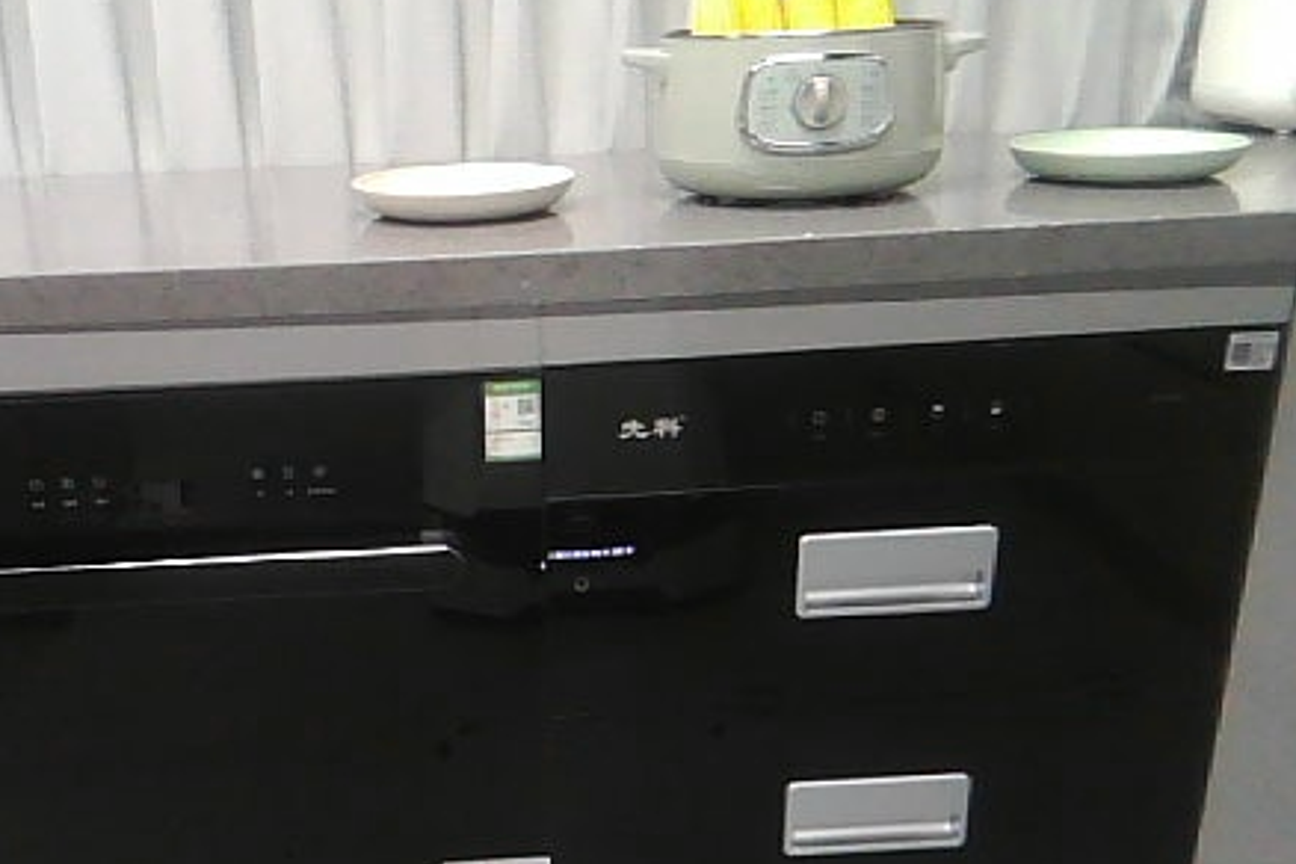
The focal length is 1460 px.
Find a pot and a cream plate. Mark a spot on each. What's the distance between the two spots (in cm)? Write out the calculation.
Pot: at (767, 113), depth: about 116.9 cm
Cream plate: at (1214, 152), depth: about 121.4 cm
Offset across the image: about 37.6 cm
Depth offset = 121.4 - 116.9 = 4.5 cm
Total distance = sqrt(offset across the image^2 + depth offset^2) = sqrt(37.6^2 + 4.5^2) = 37.9 cm
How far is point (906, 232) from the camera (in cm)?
110.1
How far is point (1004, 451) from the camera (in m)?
1.18
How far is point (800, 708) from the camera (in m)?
1.27
